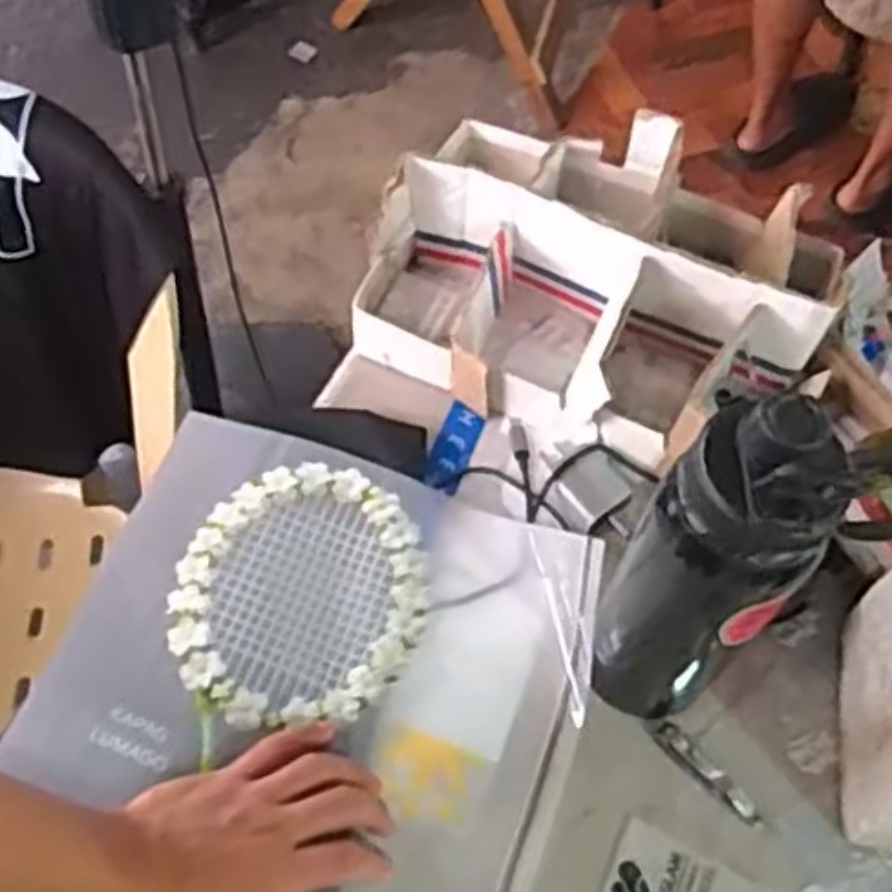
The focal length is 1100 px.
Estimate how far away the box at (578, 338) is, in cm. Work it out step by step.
Edge pixels: (350, 315), (836, 315)
Real span across the view ≈ 33.8 cm
Span in pixels = 836 - 350 = 486 px
Depth = focal length · real span / span in pixels = 1100 · 33.8 / 486 = 76.5 cm
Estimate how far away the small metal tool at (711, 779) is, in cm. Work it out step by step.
Edge pixels: (654, 722), (757, 824)
Real span across the view ≈ 8.5 cm
Span in pixels = √((757 - 654)² + (824 - 722)²) = 145 px
Depth = focal length · real span / span in pixels = 1100 · 8.5 / 145 = 64.5 cm
